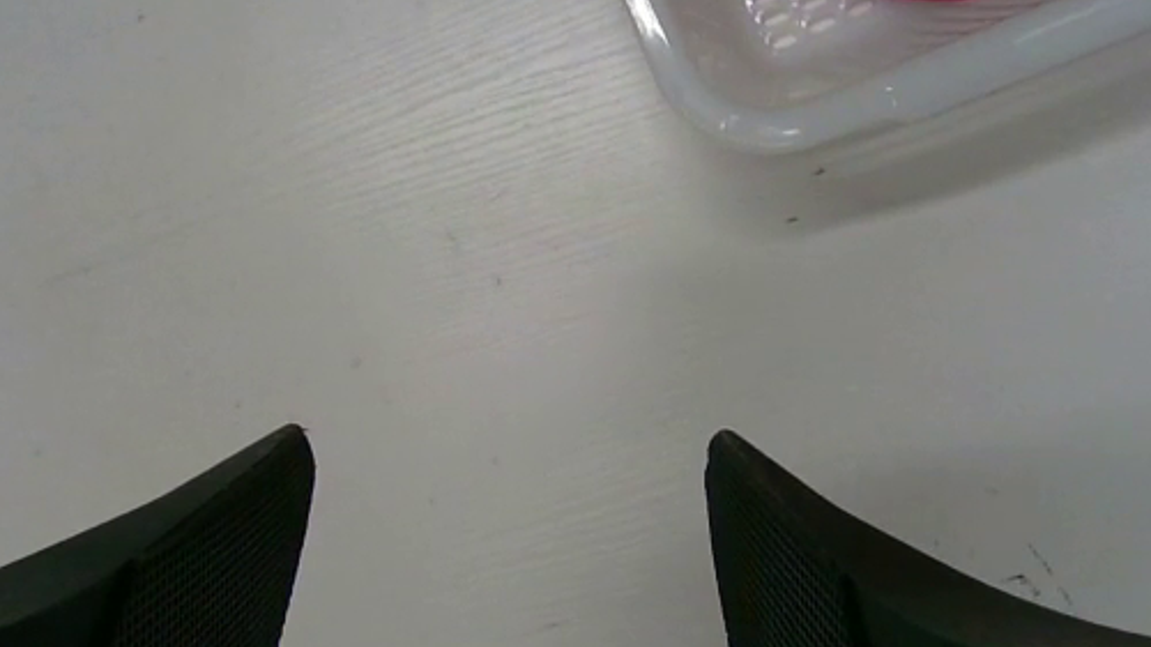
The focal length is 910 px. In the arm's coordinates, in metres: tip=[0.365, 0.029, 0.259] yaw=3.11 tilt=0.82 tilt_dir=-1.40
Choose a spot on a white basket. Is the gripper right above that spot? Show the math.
White basket: pixel (776, 51)
Where the gripper would land: (651, 334)
Gap right in the image ≈ 0.050 m
Gap up in the image ≈ 0.118 m
Image right, in the arm's axes = (cos(yaw), sin(yaw)) = (cos(3.11), sin(3.11)) = (-1.000, 0.032)
Image up, in the arm's axes = (-sin(yaw), cos(yaw)) = (-0.032, -1.000)
Move = gap right × image right + gap up × image up = 0.050 × (-1.000, 0.032) + 0.118 × (-0.032, -1.000) = (-0.054, -0.116) m
Goal = tip + move = (0.365, 0.029) + (-0.054, -0.116) = (0.311, -0.087) m
Length of the move = √((-0.054)² + (-0.116)²) = 0.128 m
Lined up (within 0.02 m)? 0.128 ≥ 0.02, so no
